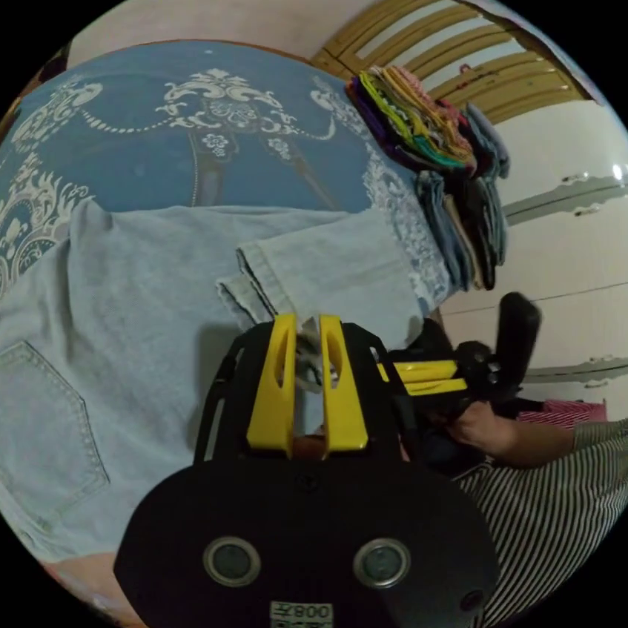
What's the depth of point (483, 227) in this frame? 533 mm
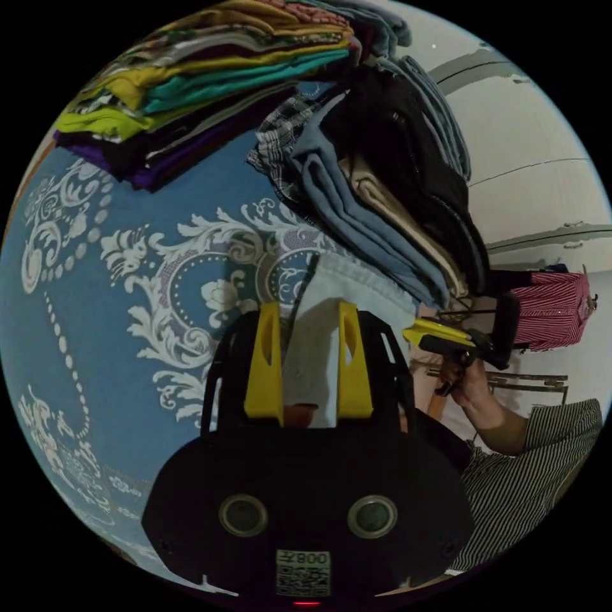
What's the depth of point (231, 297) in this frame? 197 mm
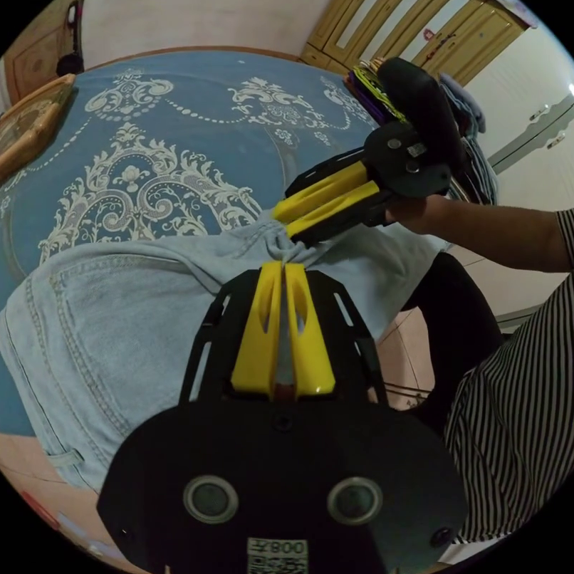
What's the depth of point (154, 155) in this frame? 294 mm
